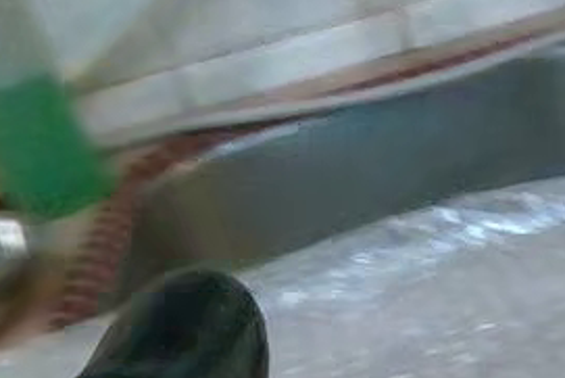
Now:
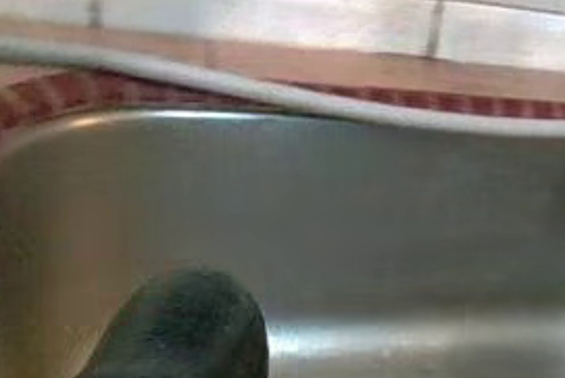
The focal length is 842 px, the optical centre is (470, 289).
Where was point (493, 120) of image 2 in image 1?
[440, 73]
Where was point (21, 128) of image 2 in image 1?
[153, 177]
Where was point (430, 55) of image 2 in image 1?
[409, 47]
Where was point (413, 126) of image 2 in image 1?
[388, 97]
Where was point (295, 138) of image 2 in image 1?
[316, 132]
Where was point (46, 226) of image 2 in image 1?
[183, 229]
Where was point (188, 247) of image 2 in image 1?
[278, 224]
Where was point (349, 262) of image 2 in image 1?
[387, 203]
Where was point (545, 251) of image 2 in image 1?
[527, 152]
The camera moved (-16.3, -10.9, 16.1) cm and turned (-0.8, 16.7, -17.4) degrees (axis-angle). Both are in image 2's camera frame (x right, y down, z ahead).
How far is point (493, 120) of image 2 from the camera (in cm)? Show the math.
Same point in image 1: (440, 73)
Lens distortion: small
Without the rotation = (440, 73) rotated by (0.8, -16.7, 17.4) degrees = (261, 14)
Disparity in x = 261 - 493 = -232 px
Pixels from centre = 261 - 470 = -209 px
Depth = (focal length * move right - pixels from centre * move ahead) / disparity = (842 * (-16.3) - (-209) * 16.1) / (-232) = (-13724.6 - (-3364.9)) / (-232) = -10359.7 / (-232) = 44.7 cm
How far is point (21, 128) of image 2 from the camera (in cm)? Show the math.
Same point in image 1: (153, 177)
Lens distortion: small
Without the rotation = (153, 177) rotated by (0.8, -16.7, 17.4) degrees = (-106, -1)
Disparity in y = -1 - 128 = -129 px
Pixels from centre = -1 - 289 = -290 px
Depth = (focal length * move down - pixels from centre * move ahead) / disparity = (842 * (-10.9) - (-290) * 16.1) / (-129) = (-9177.8 - (-4669)) / (-129) = -4508.8 / (-129) = 35.0 cm
